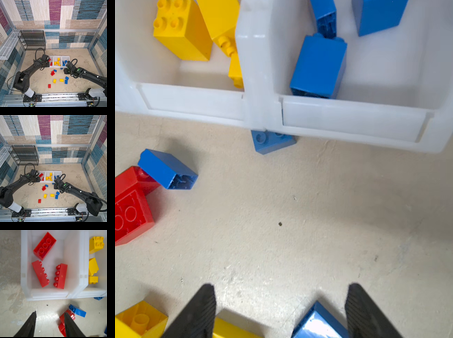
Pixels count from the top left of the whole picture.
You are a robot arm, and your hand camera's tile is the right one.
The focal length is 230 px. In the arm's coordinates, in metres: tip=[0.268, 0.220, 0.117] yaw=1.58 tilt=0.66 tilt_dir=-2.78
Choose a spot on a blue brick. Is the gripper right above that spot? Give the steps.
Blue brick: at (319, 336)
Going straight down, the gripper lands at: (311, 250)
Error right in the picture ≈ 0.007 m
Error up in the picture ≈ -0.054 m
Picture right, in the arm's axes = (cos(yaw), sin(yaw)) = (cos(1.58), sin(1.58)) = (-0.009, 1.000)
Picture up, in the arm's axes = (-sin(yaw), cos(yaw)) = (-1.000, -0.009)
Move = error right · picture right + error up · picture up = 0.007 · (-0.009, 1.000) + (-0.054) · (-1.000, -0.009) = (0.054, 0.007) m
Goal = tip + move = (0.268, 0.220) + (0.054, 0.007) = (0.322, 0.227) m
Length of the move = √(0.054² + 0.007²) = 0.054 m
Lined up (within 0.02 m)? 0.054 ≥ 0.02, so no
